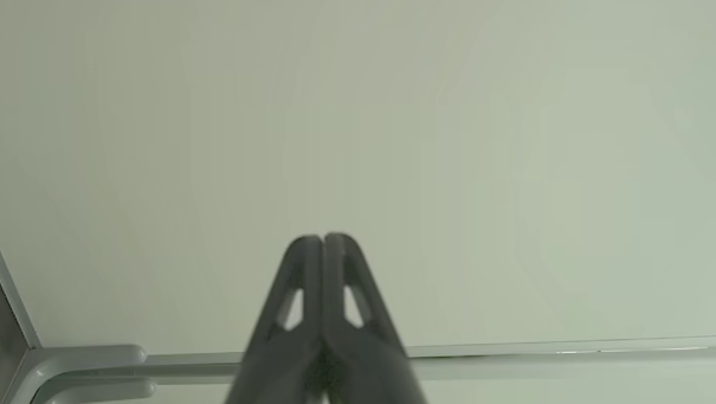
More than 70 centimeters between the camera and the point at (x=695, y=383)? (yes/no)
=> Yes
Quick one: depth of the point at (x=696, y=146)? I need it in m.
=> 0.755 meters
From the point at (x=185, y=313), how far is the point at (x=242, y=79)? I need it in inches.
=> 15.3 inches
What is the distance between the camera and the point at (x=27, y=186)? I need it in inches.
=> 29.2 inches
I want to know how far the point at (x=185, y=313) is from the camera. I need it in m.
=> 0.871 meters
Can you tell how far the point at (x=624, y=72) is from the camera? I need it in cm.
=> 70.0 centimeters
